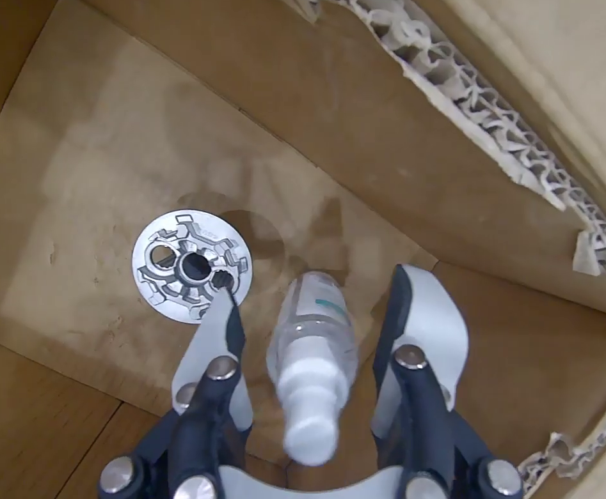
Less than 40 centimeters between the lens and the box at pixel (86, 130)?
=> yes
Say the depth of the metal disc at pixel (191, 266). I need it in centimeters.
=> 20.5 centimeters
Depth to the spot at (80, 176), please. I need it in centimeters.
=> 20.3 centimeters
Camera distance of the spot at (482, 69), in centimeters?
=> 6.4 centimeters
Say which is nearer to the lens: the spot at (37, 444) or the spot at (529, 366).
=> the spot at (529, 366)
